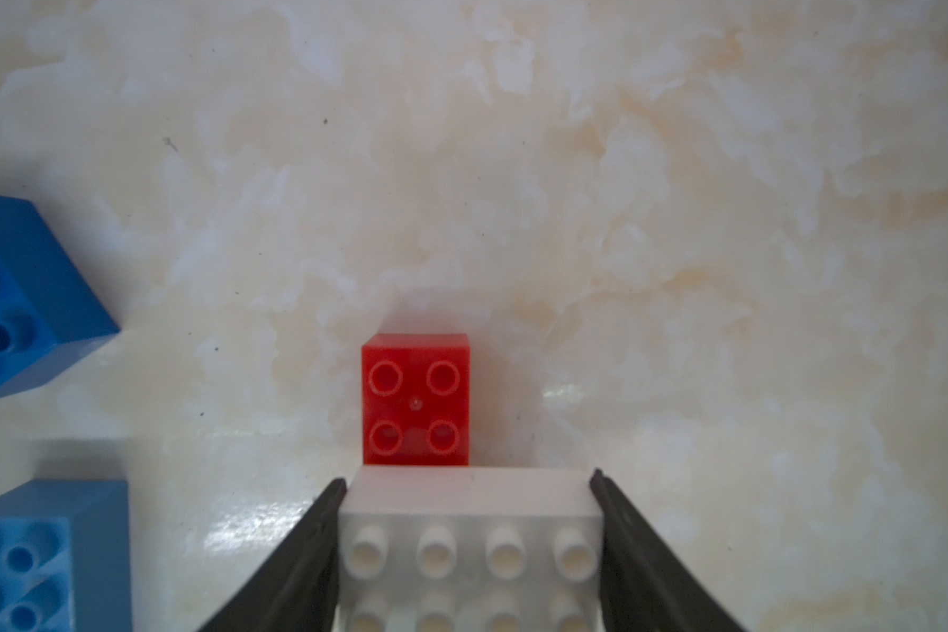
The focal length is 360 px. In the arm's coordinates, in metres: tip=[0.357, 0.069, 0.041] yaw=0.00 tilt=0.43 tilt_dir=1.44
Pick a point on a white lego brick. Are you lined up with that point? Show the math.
White lego brick: pixel (471, 547)
Where the gripper would land: (472, 507)
Error right in the image ~ -0.002 m
Error up in the image ~ 0.005 m (measured parallel to the ground, though from here the point appears below the landing spot)
Image right, in the arm's axes = (cos(yaw), sin(yaw)) = (cos(0.00), sin(0.00)) = (1.000, 0.000)
Image up, in the arm's axes = (-sin(yaw), cos(yaw)) = (0.000, 1.000)
Move = error right * image right + error up * image up = -0.002 * (1.000, 0.000) + 0.005 * (0.000, 1.000) = (-0.002, 0.005) m
Goal = tip + move = (0.357, 0.069) + (-0.002, 0.005) = (0.355, 0.074) m
Distance to move = sqrt((-0.002)**2 + 0.005**2) = 0.005 m
Lined up (within 0.02 m)? 0.005 < 0.02, so yes
